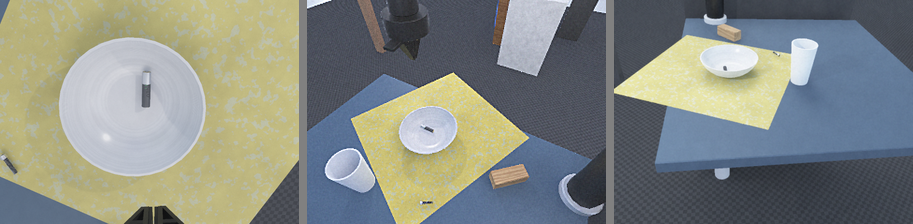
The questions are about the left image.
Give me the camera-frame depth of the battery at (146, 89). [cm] ~37.2 cm
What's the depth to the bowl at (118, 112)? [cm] ~39.4 cm
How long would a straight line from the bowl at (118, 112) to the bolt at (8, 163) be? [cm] ~16.2 cm
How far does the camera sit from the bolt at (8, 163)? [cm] ~41.4 cm
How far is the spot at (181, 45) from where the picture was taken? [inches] ~14.6 in
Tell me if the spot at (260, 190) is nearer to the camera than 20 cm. No
